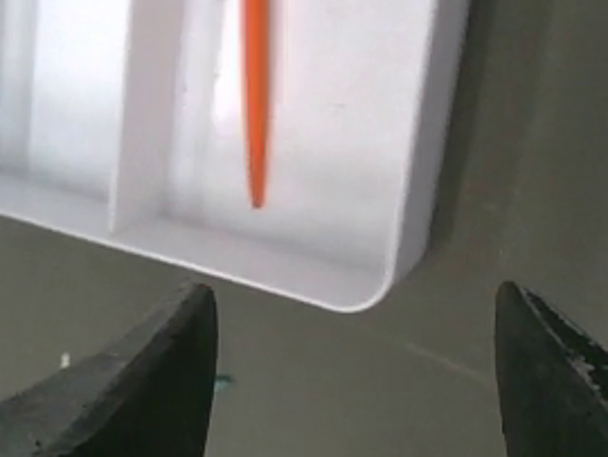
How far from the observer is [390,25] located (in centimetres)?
28.3

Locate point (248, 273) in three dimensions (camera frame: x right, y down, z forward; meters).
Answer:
(-0.018, 0.014, 0.294)

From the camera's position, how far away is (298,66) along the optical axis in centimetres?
29.8

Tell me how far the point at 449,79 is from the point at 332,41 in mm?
43

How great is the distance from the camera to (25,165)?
35.5cm

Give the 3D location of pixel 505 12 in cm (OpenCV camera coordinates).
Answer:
(6.4, -6.8, 27.1)

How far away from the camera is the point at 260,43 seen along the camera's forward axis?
0.977 ft

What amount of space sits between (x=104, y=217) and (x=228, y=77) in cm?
6.8

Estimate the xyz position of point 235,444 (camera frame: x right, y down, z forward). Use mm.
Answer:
(-25, 82, 344)

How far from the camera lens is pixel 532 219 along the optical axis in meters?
0.28

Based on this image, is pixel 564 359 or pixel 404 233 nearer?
pixel 564 359

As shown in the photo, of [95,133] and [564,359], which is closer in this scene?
[564,359]

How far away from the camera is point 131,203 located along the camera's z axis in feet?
1.03

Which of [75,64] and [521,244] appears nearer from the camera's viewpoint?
[521,244]

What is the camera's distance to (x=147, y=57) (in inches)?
11.86

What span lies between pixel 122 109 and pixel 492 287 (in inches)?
5.36

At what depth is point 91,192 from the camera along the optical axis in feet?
1.13

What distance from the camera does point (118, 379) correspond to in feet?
0.34

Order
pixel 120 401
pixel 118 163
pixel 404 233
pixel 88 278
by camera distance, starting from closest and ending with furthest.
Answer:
pixel 120 401 → pixel 404 233 → pixel 118 163 → pixel 88 278

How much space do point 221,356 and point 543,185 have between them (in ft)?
0.45

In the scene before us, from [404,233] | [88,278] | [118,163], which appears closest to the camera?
[404,233]

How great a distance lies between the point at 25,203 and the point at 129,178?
0.158ft

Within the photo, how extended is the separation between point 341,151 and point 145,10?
0.08 metres
